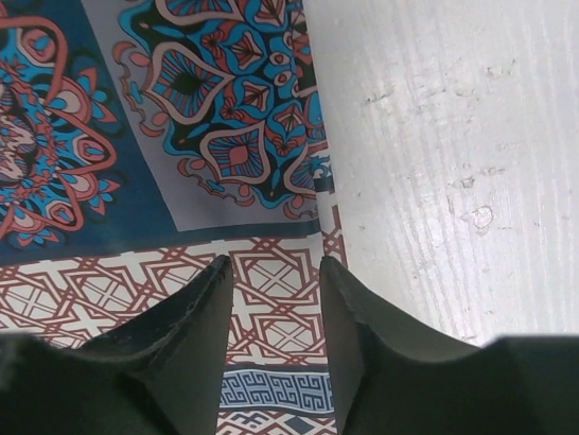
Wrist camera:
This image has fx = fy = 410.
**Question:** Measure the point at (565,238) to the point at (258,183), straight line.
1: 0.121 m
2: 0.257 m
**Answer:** 1

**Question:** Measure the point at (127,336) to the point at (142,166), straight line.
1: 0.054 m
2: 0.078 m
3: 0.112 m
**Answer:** 2

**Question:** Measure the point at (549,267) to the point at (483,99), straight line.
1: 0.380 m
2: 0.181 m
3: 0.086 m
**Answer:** 3

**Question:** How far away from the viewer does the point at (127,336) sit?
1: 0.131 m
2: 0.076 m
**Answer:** 2

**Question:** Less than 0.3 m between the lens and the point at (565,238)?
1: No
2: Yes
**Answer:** 2

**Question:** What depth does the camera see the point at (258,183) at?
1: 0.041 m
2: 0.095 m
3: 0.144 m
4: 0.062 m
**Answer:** 3

